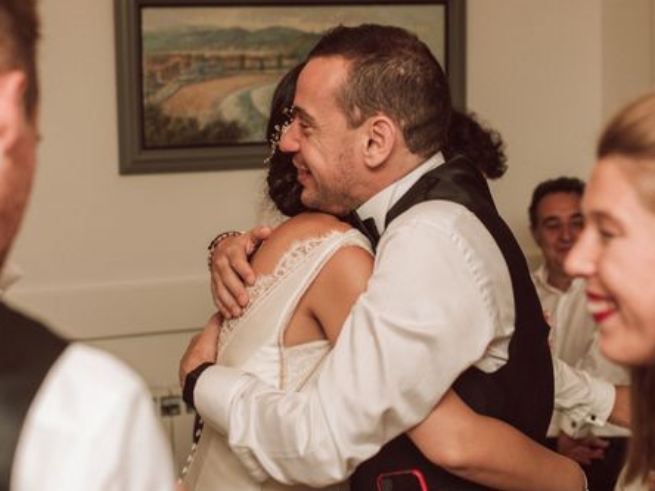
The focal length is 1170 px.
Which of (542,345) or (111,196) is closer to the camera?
(542,345)

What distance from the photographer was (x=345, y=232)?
2.07 meters

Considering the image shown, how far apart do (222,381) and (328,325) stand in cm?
21

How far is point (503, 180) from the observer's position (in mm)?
4691

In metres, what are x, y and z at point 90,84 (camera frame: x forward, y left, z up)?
(4.18, 0.84, 0.57)

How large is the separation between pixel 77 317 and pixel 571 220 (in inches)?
72.0

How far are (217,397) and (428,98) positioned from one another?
0.65m

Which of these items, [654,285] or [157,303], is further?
[157,303]

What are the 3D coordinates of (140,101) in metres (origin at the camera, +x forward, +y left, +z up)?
(4.20, 0.67, 0.52)

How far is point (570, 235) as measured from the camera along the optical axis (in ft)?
14.0

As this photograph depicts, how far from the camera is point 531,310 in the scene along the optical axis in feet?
6.72

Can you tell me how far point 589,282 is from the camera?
136cm

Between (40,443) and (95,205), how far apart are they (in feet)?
10.7

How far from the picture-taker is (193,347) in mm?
2277

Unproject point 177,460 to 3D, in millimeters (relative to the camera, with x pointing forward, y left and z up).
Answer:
(4465, 569, -820)

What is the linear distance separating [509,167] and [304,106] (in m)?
2.71

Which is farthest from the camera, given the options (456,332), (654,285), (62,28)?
(62,28)

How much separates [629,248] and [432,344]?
618mm

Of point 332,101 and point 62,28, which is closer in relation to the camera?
point 332,101

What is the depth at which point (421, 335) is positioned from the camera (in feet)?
6.04

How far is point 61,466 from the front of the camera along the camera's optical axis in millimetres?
1040

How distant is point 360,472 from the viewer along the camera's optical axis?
6.84 feet

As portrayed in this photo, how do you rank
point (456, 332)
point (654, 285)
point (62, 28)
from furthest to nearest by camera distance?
point (62, 28) → point (456, 332) → point (654, 285)
